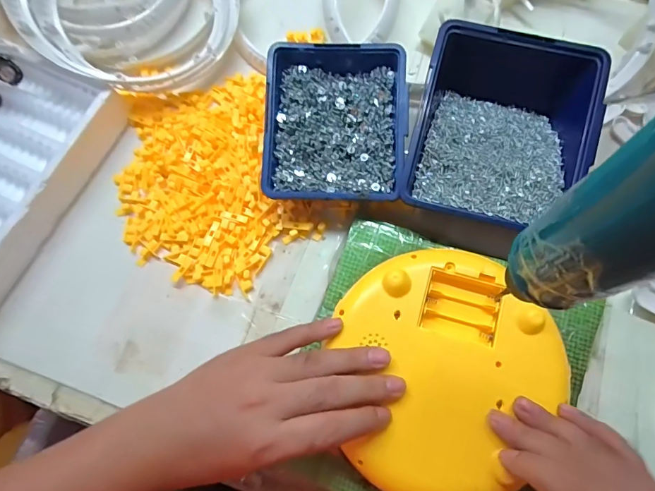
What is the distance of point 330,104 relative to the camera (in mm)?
359

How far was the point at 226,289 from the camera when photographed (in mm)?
367

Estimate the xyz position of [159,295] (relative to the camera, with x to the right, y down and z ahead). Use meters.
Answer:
(-0.147, 0.044, 0.370)

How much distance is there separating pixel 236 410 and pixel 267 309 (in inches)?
4.67

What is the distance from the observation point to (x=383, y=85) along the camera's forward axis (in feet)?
1.163

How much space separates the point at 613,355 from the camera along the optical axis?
1.017 ft

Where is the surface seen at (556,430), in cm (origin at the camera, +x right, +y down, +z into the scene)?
(14.7, 11.9, 23.8)

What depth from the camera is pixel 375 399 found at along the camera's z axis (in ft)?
0.846

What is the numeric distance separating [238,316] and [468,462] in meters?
0.219

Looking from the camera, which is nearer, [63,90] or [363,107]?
[363,107]

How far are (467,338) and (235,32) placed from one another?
37.7 centimetres

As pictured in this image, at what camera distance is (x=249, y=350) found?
27.9cm

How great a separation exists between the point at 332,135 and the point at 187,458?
265mm

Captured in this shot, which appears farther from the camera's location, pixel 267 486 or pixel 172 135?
pixel 172 135

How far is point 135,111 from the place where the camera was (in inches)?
16.73

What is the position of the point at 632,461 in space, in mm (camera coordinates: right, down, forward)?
(191, 135, 227)

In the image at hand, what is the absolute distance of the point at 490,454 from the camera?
0.838 ft

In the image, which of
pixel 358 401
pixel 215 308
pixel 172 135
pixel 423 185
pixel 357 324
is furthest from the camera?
pixel 172 135

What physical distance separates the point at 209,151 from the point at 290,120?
0.293 feet

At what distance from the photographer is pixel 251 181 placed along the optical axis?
375 mm

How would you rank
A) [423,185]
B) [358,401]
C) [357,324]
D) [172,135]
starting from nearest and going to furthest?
[358,401], [357,324], [423,185], [172,135]

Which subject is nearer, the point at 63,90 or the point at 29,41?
the point at 29,41

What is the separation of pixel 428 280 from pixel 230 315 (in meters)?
0.181
